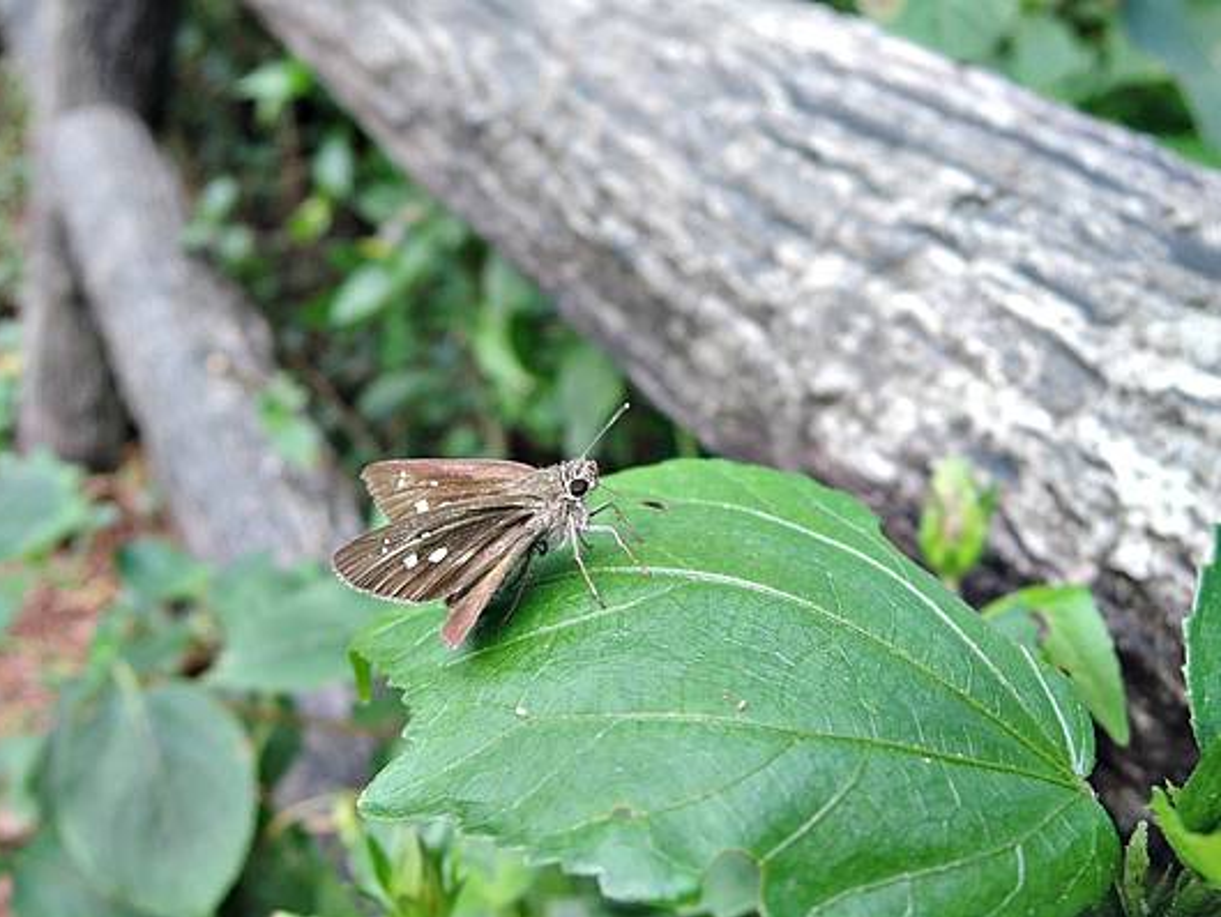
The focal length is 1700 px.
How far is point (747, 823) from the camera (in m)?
0.11
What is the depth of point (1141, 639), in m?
0.16
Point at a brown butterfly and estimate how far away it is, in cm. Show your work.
Pixel: (471, 528)
Edges: (335, 565), (616, 505)
Apparent size = sqrt((616 - 335)^2 + (565 - 505)^2) = 287 px
Actual size ≈ 2.4 cm
Distance = focal length * actual size / apparent size = 1700 * 2.4 / 287 = 14.2 cm
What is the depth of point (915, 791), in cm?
11.0
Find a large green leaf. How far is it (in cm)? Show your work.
Pixel: (759, 724)
Edges: (358, 641), (1104, 814)
Apparent size = sqrt((1104 - 358)^2 + (814 - 641)^2) = 766 px
Actual size ≈ 5.1 cm
Distance = focal length * actual size / apparent size = 1700 * 5.1 / 766 = 11.3 cm
